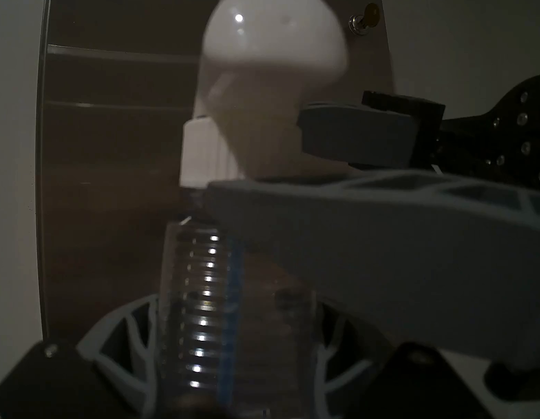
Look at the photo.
[request] Find the distance between point x=30, y=31 and the camera.
A) 9.9 in B) 19.3 in C) 37.5 in D) 5.1 in
[reply] A
[request] the depth at point x=18, y=287?
A) 13.8 in B) 9.7 in
[reply] B
[request] Depth-wise, which is further back, point x=367, y=72 or point x=99, y=161?
A) point x=367, y=72 B) point x=99, y=161
[reply] A
